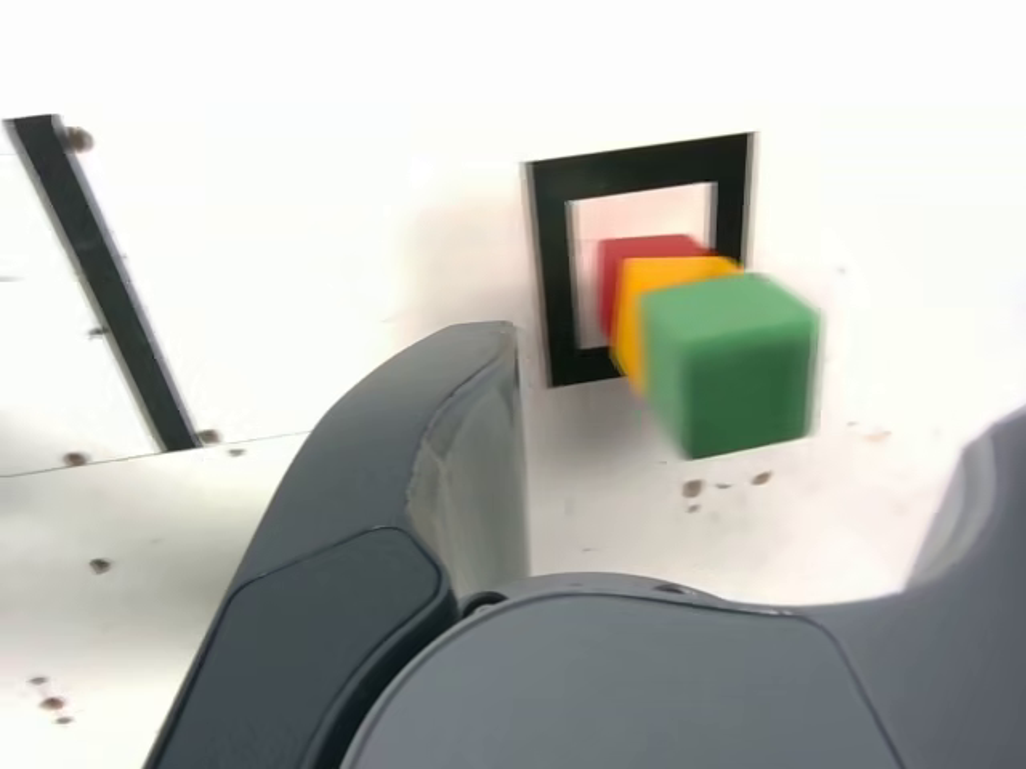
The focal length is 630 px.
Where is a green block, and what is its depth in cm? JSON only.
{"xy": [731, 343], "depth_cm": 17.9}
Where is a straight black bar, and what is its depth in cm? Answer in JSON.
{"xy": [40, 136], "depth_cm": 23.2}
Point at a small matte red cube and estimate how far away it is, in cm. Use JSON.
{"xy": [653, 247], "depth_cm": 26.3}
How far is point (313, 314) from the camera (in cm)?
27.6
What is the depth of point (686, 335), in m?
0.181
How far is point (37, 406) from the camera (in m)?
0.281
